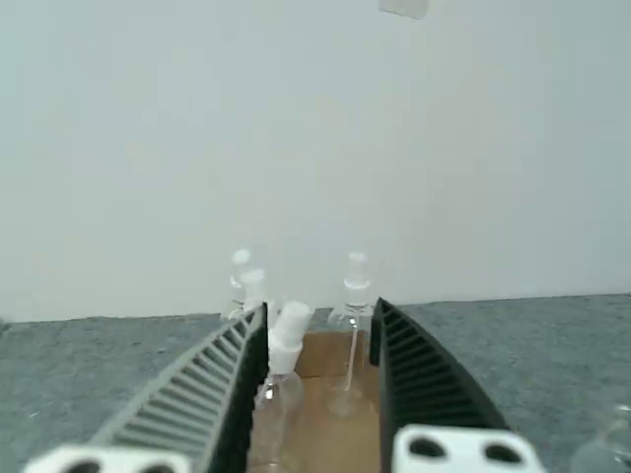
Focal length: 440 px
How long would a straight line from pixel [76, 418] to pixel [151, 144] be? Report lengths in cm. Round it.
27
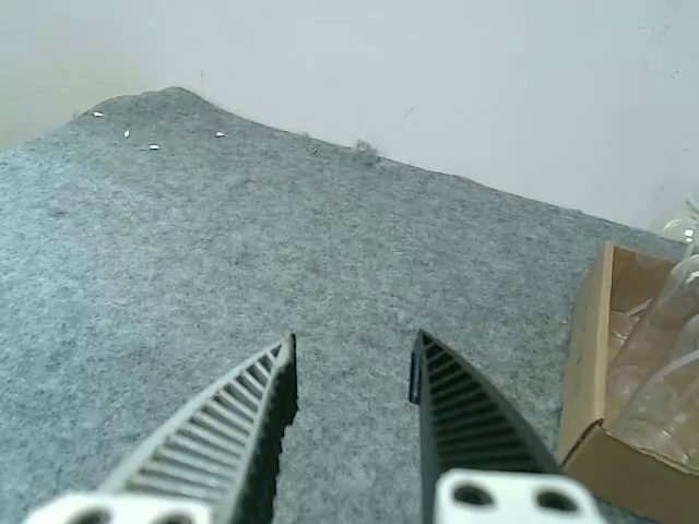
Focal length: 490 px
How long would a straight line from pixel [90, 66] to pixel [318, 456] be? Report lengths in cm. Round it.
63
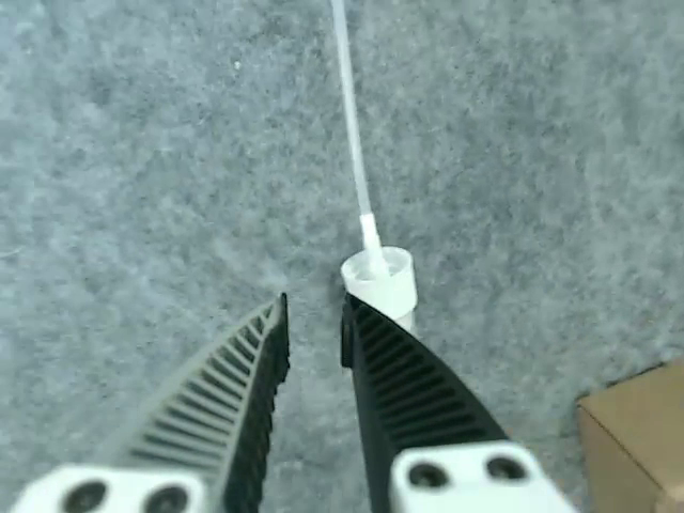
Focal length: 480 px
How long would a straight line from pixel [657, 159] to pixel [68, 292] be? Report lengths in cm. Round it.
24
